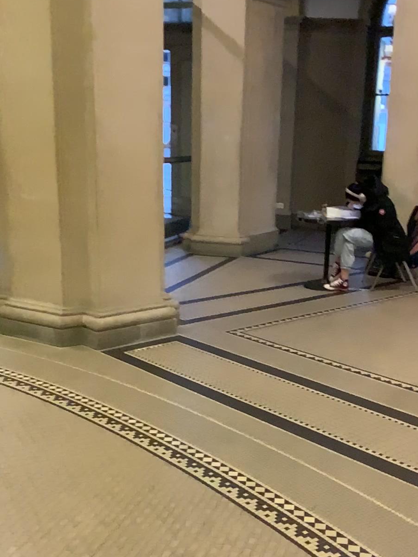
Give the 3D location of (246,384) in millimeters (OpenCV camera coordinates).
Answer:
(231, 653, 4506)

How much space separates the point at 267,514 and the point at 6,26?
3759 millimetres

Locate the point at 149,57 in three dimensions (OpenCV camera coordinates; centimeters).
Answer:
(-40, -148, 511)

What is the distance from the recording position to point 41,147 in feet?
16.5

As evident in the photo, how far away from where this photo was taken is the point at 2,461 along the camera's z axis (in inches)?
133

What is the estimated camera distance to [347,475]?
10.9ft

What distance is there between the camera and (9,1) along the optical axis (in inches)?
199

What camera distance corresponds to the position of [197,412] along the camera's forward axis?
4051 mm

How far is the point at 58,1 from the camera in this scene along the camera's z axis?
497 cm

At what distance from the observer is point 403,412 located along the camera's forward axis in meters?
4.06

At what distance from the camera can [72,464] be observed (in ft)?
11.1

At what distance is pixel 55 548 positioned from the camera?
2.67 m

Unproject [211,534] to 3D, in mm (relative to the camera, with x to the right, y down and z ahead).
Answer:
(11, 989, 2793)
